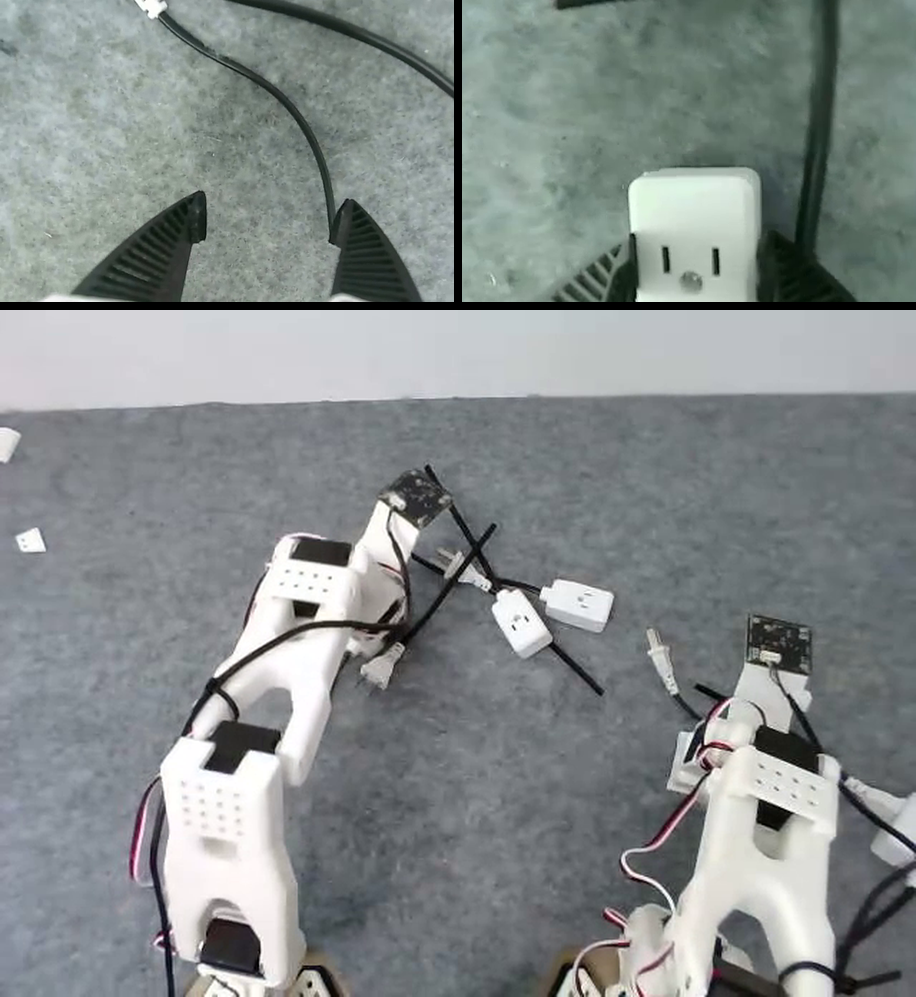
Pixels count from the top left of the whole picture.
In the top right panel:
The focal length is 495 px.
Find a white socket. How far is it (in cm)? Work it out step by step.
Location: (695, 226)
Opposite edges: (638, 275), (756, 273)
Span in the image = √((756 - 638)² + (275 - 273)²) = 118 px
Actual span ≈ 2.7 cm
Distance = focal length · actual span / span in the image = 495 · 2.7 / 118 = 11.3 cm
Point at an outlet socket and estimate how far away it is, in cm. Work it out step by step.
Location: (695, 260)
Opposite edges: (640, 283), (756, 283)
Span in the image = 756 - 640 = 116 px
Actual span ≈ 2.7 cm
Distance = focal length · actual span / span in the image = 495 · 2.7 / 116 = 11.5 cm
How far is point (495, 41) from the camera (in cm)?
13.4
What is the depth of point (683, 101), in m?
0.130
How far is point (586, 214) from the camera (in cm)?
13.7
